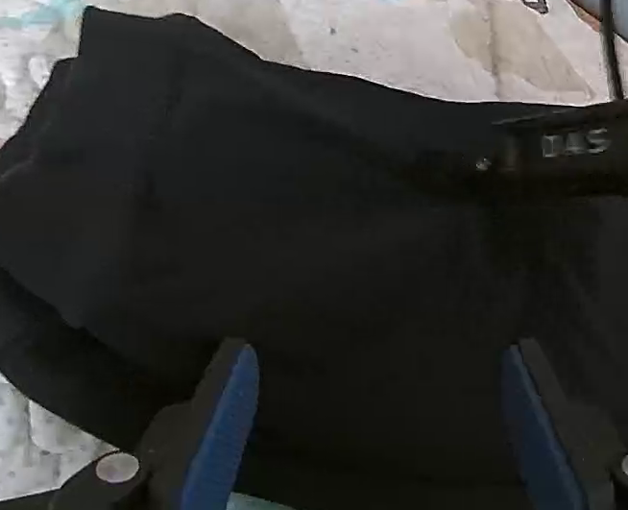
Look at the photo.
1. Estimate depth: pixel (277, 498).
14 centimetres.
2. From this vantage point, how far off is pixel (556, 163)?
15 centimetres.
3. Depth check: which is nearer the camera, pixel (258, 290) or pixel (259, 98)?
Pixel (258, 290).
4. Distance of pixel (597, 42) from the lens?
44 centimetres.
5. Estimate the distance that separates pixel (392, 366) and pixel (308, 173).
7 centimetres.
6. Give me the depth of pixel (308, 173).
19 centimetres.
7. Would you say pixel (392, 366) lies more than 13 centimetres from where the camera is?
Yes.
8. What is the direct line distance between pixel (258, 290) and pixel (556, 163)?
9 centimetres.
